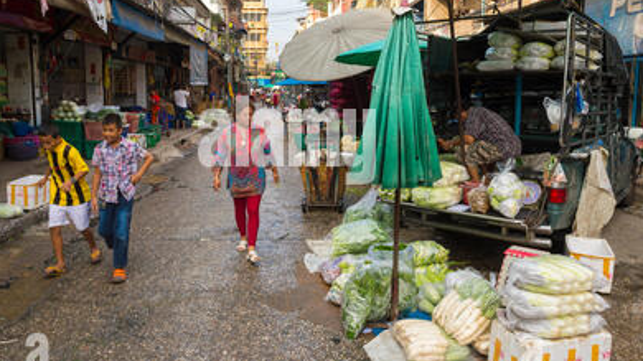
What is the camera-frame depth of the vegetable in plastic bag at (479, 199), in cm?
487.9
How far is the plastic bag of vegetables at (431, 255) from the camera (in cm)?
453.5
